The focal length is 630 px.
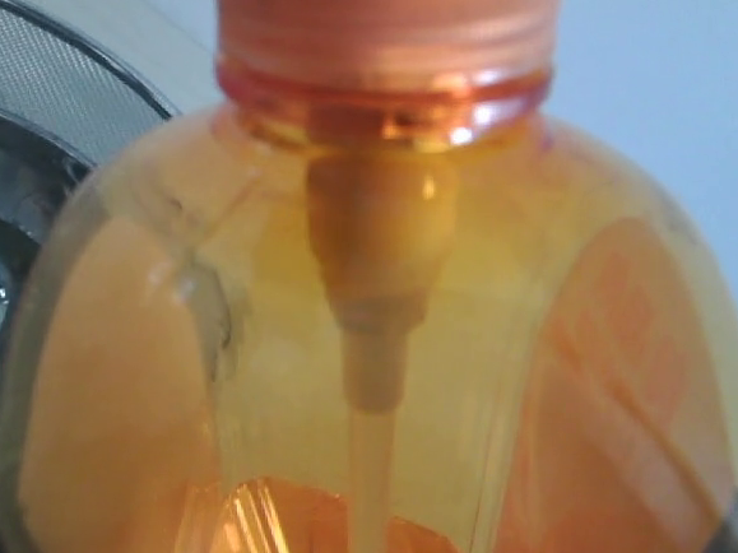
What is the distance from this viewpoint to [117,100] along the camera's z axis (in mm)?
243

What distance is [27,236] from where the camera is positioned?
0.711ft

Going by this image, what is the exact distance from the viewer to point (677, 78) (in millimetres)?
352

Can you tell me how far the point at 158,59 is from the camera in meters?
0.410

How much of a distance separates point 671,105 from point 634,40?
4.4 cm

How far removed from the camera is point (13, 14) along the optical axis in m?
0.228

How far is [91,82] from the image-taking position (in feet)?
0.789

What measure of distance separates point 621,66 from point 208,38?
0.276 m

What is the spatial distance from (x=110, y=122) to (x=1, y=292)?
0.259 feet

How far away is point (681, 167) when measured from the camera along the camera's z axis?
0.378 meters

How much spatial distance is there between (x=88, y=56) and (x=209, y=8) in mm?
215

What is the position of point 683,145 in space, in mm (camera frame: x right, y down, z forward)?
(185, -77, 370)

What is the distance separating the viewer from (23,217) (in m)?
0.215

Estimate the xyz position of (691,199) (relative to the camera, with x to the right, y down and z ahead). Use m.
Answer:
(0.198, -0.047, 0.387)

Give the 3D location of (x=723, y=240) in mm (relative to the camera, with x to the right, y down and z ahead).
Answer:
(220, -23, 393)

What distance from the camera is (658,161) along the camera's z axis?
38.0cm
